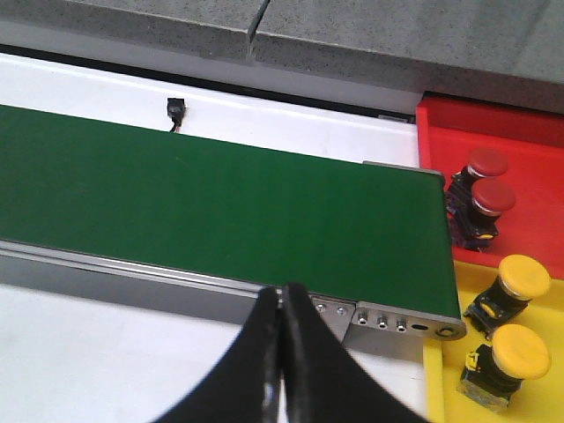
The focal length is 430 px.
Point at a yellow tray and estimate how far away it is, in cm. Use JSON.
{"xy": [538, 403], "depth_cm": 34.4}
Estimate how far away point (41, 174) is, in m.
0.374
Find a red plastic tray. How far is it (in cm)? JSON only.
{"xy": [453, 127], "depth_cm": 56.2}
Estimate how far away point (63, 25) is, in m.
0.556
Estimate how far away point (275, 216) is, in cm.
36.5
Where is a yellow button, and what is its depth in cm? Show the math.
Pixel: (522, 356)
Endpoints: (493, 351), (547, 351)
Apparent size = 547 − 493 = 54 px
Physical size ≈ 3.5 cm
Depth = focal length × physical size / apparent size = 430 × 3.5 / 54 = 27.9 cm
